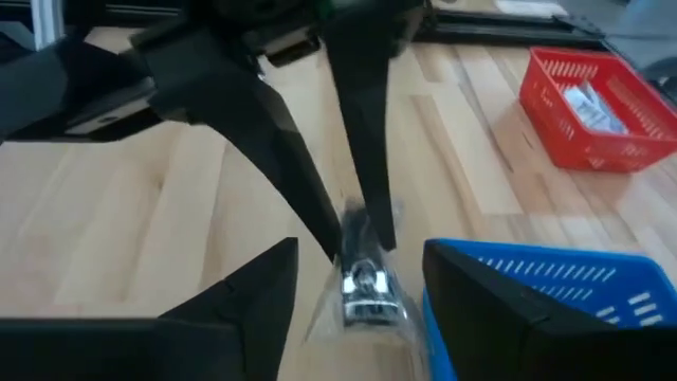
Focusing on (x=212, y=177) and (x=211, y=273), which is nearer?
(x=211, y=273)

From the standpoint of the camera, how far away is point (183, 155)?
0.315 meters

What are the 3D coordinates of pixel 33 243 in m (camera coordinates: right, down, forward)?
(-0.218, 0.037, 0.246)

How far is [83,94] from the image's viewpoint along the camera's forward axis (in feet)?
0.330

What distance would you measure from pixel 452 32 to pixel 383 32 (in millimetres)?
472

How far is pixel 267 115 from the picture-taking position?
0.342 ft

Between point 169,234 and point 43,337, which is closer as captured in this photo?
point 43,337

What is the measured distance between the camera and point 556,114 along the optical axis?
13.79 inches

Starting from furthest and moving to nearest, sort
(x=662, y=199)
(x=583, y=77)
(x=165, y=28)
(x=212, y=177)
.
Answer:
(x=583, y=77)
(x=662, y=199)
(x=212, y=177)
(x=165, y=28)

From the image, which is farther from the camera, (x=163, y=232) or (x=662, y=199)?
(x=662, y=199)

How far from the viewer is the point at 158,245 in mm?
255

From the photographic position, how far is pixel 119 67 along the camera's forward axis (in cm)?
11.3

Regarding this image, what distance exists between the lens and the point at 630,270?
22.4 cm

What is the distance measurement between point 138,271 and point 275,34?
0.205 metres

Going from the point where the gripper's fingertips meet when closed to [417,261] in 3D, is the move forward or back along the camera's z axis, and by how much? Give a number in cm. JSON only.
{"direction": "forward", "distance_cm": 15.9}

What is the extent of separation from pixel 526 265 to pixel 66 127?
0.252 m

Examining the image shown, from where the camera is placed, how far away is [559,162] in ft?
1.153

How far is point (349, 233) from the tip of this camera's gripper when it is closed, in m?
0.015

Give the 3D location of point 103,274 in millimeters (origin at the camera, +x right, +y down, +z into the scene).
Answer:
(-162, 57, 237)

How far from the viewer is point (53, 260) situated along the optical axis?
0.787 ft

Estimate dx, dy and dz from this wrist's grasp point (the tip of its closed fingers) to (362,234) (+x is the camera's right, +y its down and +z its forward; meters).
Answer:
(-0.001, -0.004, 0.011)

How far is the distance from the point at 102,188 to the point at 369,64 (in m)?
0.275

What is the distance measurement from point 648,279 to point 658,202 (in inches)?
6.82

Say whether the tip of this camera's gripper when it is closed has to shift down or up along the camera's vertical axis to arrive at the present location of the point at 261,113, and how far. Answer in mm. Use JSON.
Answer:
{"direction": "up", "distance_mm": 42}

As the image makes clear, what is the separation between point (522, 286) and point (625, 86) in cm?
45.3

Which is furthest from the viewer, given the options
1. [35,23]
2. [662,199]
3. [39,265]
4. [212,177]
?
[35,23]

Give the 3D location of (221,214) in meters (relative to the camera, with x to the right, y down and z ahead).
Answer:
(-0.092, 0.018, 0.278)
